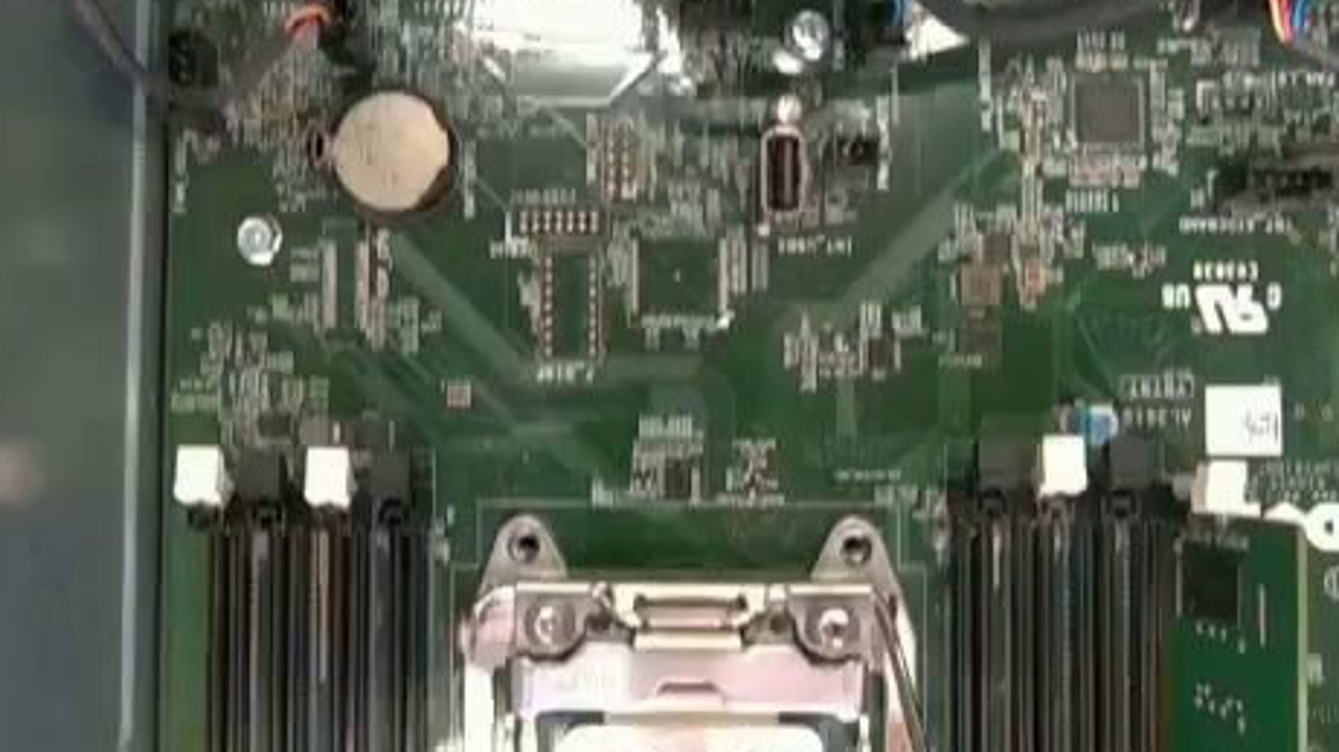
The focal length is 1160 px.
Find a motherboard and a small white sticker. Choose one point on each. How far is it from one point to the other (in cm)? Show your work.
Motherboard: at (1023, 451), depth ≈ 18.1 cm
Small white sticker: at (1244, 416), depth ≈ 19.4 cm
Difference in the image plane ≈ 4.3 cm
Depth difference = 19.4 - 18.1 = 1.3 cm
Total distance = √(difference in the image plane² + depth difference²) = √(4.3² + 1.3²) = 4.5 cm
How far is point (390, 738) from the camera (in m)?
0.193
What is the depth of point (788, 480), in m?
0.195
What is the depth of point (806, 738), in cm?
18.6
